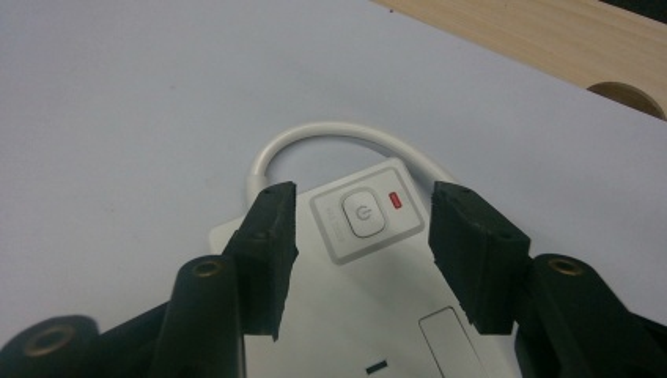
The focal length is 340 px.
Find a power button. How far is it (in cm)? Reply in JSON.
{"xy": [362, 211], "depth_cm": 13.3}
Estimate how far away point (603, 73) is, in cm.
21.0
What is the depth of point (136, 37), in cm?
20.5
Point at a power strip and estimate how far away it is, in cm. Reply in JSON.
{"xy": [376, 325], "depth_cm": 12.0}
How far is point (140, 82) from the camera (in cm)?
19.3
